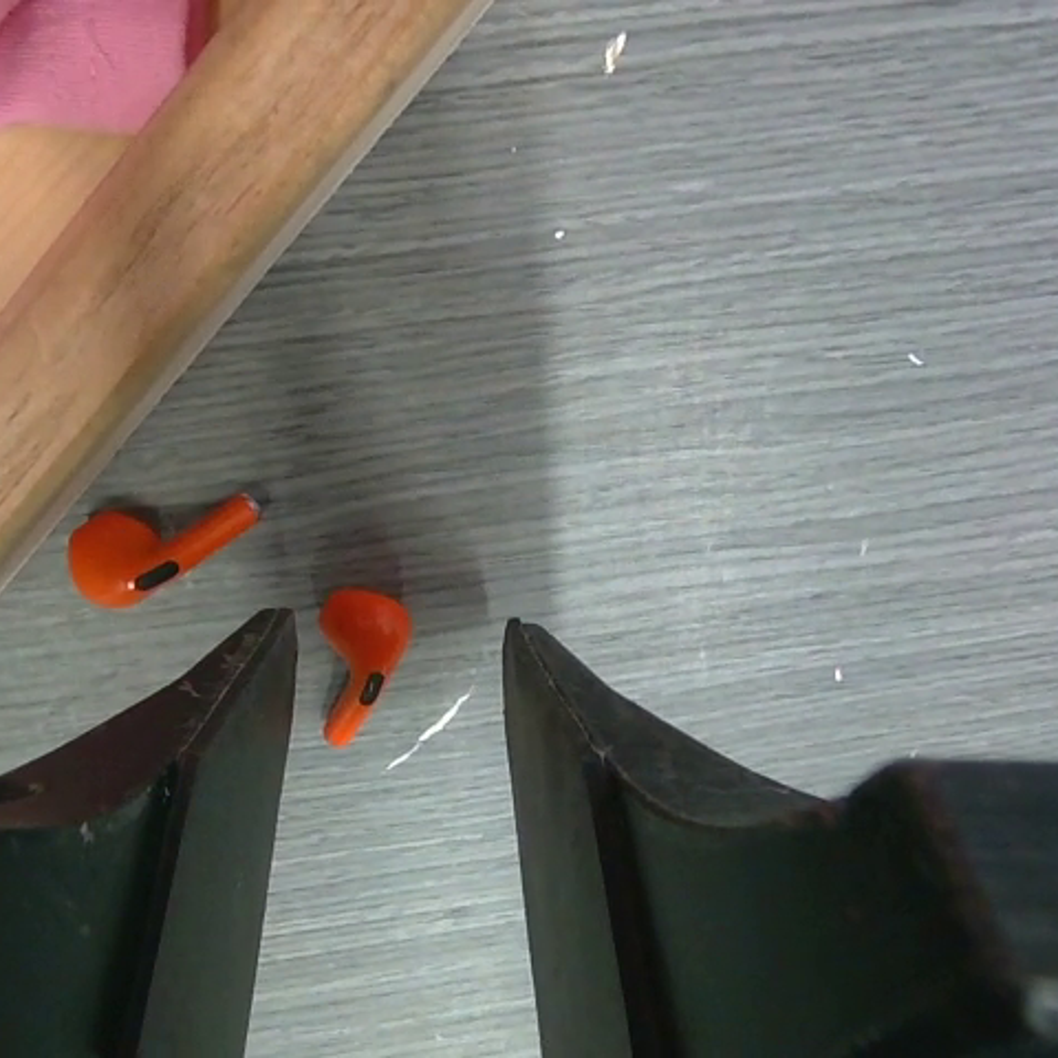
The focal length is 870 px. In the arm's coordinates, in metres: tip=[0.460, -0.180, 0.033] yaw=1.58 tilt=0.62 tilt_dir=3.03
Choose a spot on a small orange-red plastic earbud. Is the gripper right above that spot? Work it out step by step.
Small orange-red plastic earbud: at (366, 627)
Going straight down, the gripper lands at: (394, 623)
Offset right in the image ≈ -0.005 m
Offset up in the image ≈ -0.001 m
Image right, in the arm's axes = (cos(yaw), sin(yaw)) = (cos(1.58), sin(1.58)) = (-0.009, 1.000)
Image up, in the arm's axes = (-sin(yaw), cos(yaw)) = (-1.000, -0.009)
Move = offset right · image right + offset up · image up = -0.005 · (-0.009, 1.000) + (-0.001) · (-1.000, -0.009) = (0.001, -0.005) m
Goal = tip + move = (0.460, -0.180) + (0.001, -0.005) = (0.461, -0.185) m
Distance to move = √(0.001² + (-0.005)²) = 0.005 m
Lined up (within 0.02 m)? 0.005 < 0.02, so yes
